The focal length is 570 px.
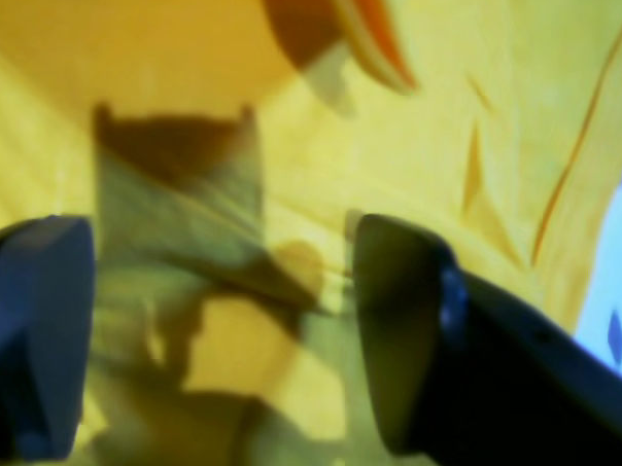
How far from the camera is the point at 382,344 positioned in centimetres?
10.1

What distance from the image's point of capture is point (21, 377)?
0.243 feet

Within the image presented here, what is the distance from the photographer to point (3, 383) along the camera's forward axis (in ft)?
0.24

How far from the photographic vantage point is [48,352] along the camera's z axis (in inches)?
3.21

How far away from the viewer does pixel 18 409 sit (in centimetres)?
7.6

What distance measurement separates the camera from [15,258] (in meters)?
0.08

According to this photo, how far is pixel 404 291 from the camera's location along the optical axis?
94 mm

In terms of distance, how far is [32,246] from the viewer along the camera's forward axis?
80 mm

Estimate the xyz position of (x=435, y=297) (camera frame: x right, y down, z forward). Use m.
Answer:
(0.017, 0.009, 0.085)

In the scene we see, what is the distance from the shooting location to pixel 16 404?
0.247 ft
